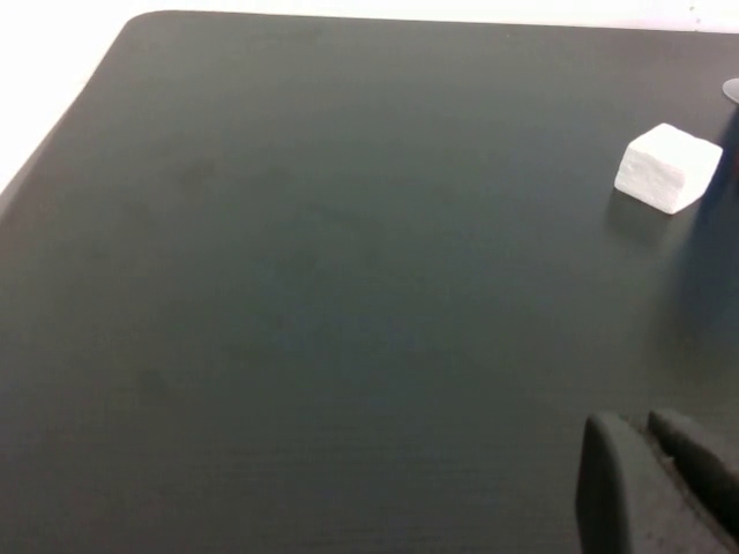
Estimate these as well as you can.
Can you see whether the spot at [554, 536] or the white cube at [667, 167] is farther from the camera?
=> Farther: the white cube at [667, 167]
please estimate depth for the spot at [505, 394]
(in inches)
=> About 10.1 inches.
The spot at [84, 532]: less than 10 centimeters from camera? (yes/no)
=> no
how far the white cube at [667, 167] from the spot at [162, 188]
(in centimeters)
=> They're about 25.1 centimeters apart.
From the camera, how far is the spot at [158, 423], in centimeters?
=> 23.6 centimeters from the camera.
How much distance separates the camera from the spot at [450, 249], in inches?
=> Estimated at 12.7 inches.
